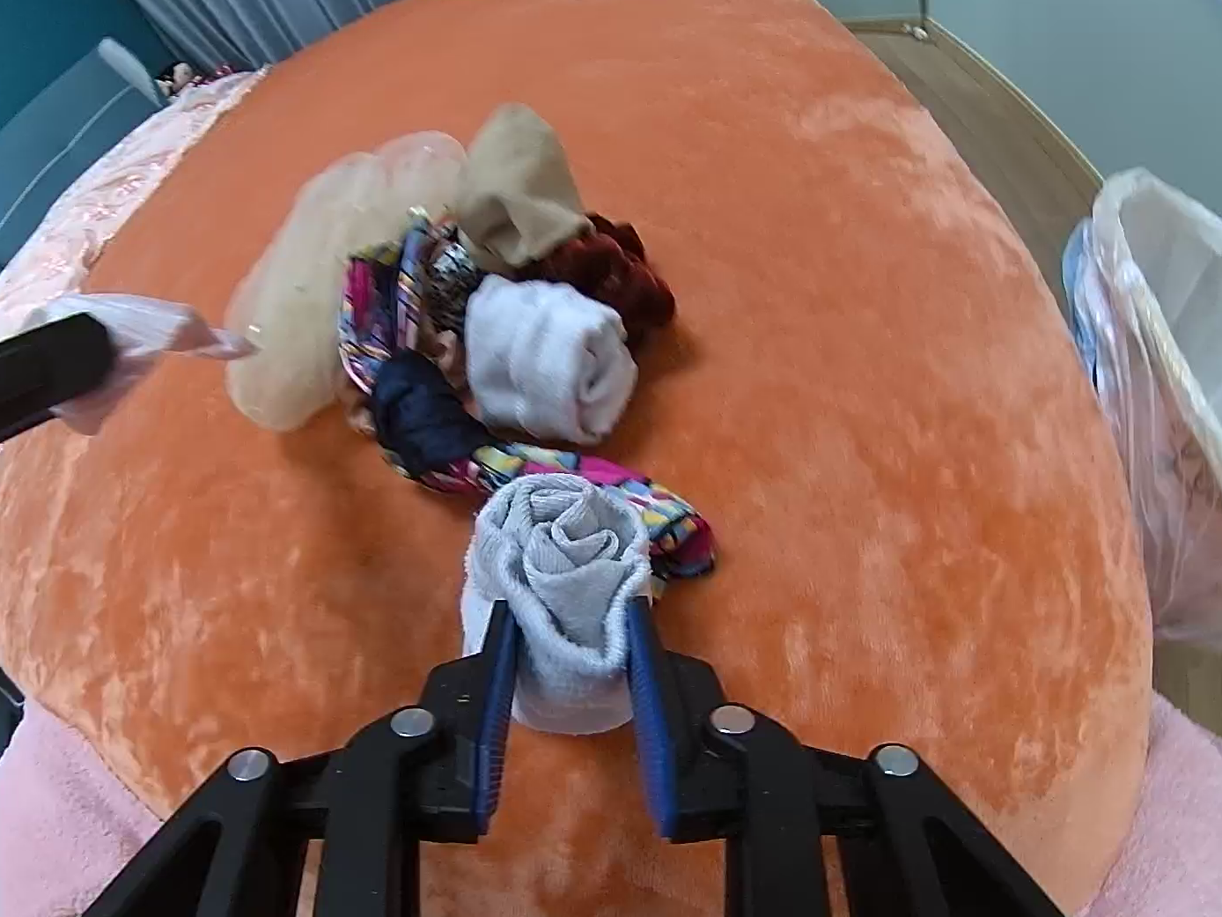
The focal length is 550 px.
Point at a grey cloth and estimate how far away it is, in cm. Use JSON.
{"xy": [555, 545], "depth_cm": 12.1}
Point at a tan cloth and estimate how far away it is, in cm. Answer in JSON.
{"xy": [516, 207], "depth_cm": 16.8}
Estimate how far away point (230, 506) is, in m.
0.249
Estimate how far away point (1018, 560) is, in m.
0.129
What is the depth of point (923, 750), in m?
0.118
